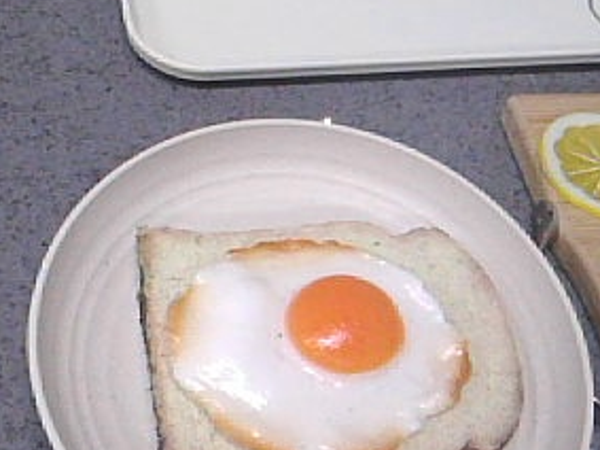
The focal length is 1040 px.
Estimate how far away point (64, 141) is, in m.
0.437
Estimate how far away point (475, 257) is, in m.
0.408
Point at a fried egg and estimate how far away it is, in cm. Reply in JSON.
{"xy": [316, 351], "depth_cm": 36.0}
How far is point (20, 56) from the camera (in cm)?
46.4
